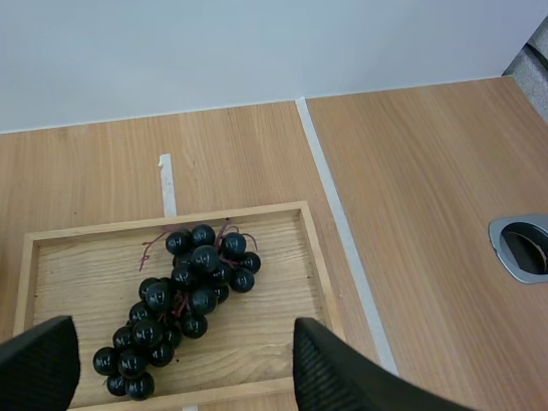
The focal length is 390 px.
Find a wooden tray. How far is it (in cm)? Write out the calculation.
Location: (80, 274)
Opposite edges: (14, 332), (331, 289)
Size in the image = sqrt((331 - 14)^2 + (332 - 289)^2) = 320 px
Actual size ≈ 26.0 cm
Depth = focal length * actual size / size in the image = 390 * 26.0 / 320 = 31.7 cm
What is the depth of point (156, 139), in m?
0.431
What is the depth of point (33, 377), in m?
0.091
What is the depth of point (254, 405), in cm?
30.4
